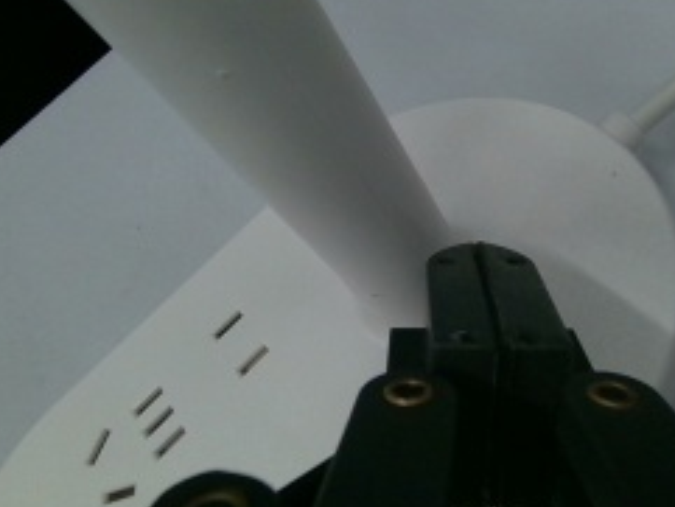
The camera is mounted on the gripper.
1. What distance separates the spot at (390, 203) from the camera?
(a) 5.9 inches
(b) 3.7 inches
(b) 3.7 inches
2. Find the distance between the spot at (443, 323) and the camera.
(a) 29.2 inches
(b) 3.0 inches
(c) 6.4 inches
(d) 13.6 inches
(b) 3.0 inches
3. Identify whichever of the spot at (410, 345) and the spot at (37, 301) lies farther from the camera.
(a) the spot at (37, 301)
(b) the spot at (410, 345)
(a) the spot at (37, 301)
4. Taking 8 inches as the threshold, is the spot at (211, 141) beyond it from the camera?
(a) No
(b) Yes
(a) No
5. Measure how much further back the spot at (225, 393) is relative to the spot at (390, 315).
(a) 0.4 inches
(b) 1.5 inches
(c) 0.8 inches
(b) 1.5 inches
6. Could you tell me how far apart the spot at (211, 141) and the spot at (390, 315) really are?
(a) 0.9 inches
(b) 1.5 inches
(b) 1.5 inches
